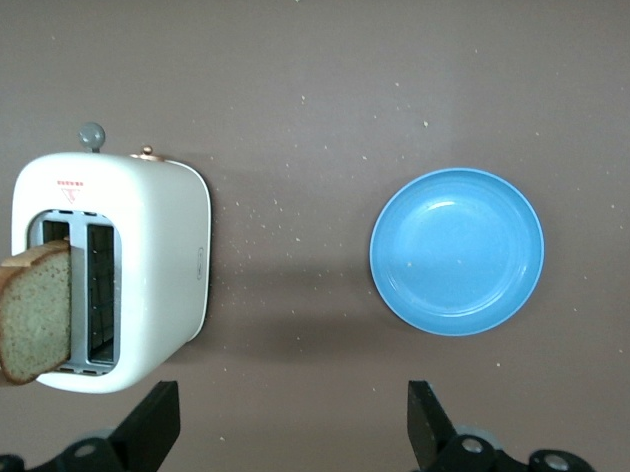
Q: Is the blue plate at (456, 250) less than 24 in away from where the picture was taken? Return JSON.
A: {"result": true}
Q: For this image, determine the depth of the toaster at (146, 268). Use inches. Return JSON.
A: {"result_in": 13.5}
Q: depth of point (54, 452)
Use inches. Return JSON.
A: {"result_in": 21.8}
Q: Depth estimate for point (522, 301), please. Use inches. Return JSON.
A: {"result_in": 17.6}
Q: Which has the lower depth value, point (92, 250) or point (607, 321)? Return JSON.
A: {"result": "point (92, 250)"}
